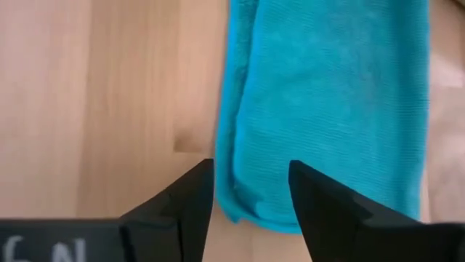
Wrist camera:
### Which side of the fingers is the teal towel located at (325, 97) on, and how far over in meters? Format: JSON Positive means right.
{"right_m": 0.051}

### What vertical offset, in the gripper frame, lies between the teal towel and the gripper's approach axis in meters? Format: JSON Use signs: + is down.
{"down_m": -0.021}

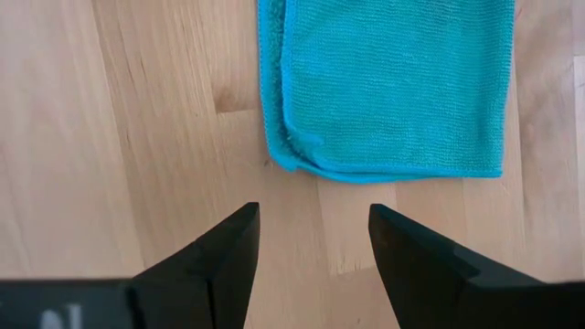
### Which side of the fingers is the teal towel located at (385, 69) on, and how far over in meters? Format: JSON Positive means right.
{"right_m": 0.041}

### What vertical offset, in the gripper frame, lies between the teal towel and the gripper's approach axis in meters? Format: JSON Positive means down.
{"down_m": -0.047}

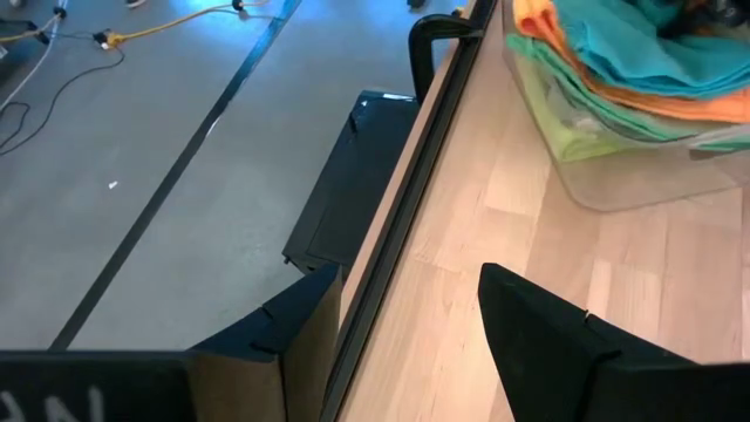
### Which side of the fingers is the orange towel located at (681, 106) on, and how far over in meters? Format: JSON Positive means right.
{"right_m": 0.216}

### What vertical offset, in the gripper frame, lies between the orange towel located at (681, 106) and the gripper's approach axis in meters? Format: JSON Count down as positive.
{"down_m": -0.036}

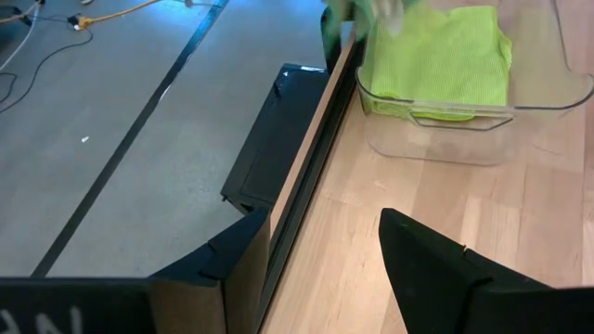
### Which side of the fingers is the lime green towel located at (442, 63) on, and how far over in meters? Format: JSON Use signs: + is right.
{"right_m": 0.154}

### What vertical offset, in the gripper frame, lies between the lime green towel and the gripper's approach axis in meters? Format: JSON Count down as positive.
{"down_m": -0.054}

